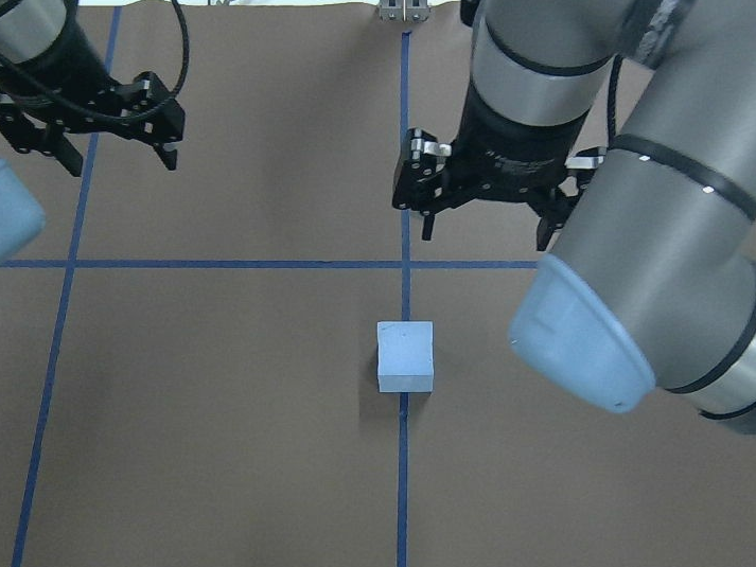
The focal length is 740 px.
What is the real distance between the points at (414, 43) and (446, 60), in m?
0.05
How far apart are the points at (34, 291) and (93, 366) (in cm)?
12.8
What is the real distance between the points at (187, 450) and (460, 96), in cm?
57.1
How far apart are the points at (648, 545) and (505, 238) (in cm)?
39.2
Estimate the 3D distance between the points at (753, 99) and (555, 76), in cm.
10.9
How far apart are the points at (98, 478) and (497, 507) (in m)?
0.43
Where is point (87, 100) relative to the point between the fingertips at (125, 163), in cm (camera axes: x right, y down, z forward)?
1.9, -1.8, -12.1
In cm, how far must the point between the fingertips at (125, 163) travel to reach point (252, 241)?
22.9
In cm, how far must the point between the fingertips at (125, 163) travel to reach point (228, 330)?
23.5
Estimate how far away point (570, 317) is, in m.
0.33
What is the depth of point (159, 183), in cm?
93.7
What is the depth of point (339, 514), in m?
0.79
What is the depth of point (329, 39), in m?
1.02
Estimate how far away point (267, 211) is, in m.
0.93
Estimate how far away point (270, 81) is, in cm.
99.1
